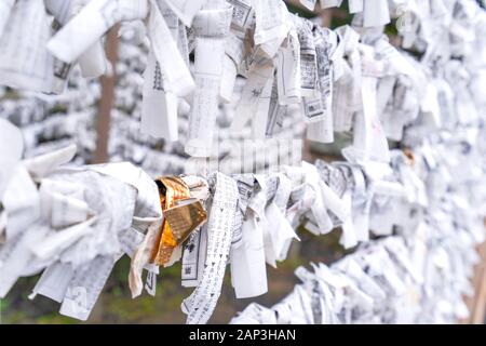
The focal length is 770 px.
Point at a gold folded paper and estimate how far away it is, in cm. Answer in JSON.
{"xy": [175, 216], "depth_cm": 52.7}
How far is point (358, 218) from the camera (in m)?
0.795
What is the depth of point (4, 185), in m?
0.451
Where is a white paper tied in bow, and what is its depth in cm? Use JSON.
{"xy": [214, 250], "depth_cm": 55.9}
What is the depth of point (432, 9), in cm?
80.7
